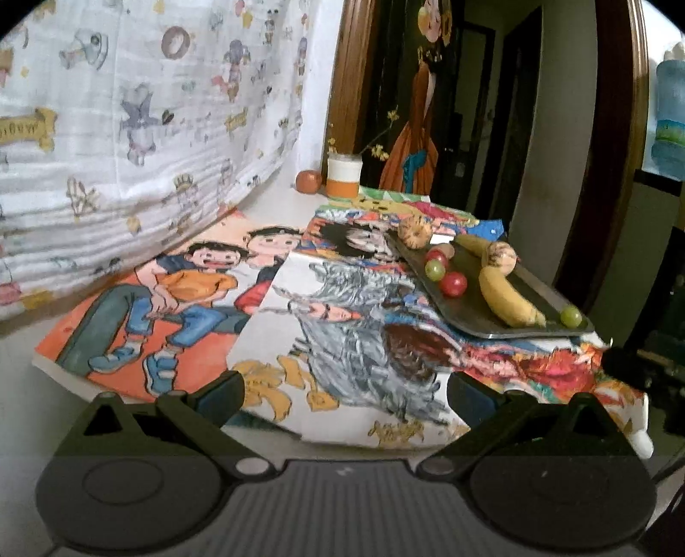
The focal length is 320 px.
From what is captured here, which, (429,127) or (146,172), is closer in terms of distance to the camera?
(146,172)

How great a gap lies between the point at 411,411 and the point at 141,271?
0.288m

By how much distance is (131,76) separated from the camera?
16.4 cm

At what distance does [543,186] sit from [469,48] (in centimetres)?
165.9

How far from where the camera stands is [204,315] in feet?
0.804

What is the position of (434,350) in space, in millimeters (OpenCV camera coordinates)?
(67, 40, 234)

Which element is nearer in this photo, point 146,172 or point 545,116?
point 146,172

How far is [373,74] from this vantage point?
830 mm

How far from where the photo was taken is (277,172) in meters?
0.671

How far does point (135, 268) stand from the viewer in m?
0.279

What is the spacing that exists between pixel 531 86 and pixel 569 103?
558 millimetres

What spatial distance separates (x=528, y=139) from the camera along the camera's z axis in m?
1.517

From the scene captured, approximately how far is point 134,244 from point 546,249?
5.203 ft

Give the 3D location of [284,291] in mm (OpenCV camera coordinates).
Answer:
(-58, -5, 297)

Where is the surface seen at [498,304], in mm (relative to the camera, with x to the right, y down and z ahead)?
(157, 8, 303)

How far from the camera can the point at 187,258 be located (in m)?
0.334

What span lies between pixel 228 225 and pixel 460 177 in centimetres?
197.9

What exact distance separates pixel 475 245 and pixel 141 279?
1.559 feet

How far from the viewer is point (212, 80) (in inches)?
10.52

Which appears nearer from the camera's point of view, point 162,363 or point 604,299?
point 162,363

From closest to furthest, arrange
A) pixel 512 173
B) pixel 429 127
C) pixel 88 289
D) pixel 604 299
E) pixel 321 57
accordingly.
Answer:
pixel 88 289 < pixel 321 57 < pixel 604 299 < pixel 429 127 < pixel 512 173

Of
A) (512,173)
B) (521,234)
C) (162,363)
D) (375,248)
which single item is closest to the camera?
(162,363)

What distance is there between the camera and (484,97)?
211.3 cm
